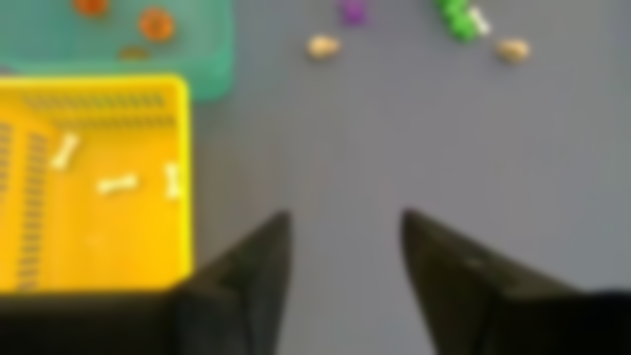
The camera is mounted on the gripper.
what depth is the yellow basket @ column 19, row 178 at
7.5 inches
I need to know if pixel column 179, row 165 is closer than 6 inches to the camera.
Nope
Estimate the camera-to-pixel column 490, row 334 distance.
2.4 inches
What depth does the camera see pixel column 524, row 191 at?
10.1 inches
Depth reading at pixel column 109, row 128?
8.7 inches
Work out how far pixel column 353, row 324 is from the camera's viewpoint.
8.7 inches
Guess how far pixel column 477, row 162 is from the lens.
10.1 inches
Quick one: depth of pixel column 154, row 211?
8.6 inches
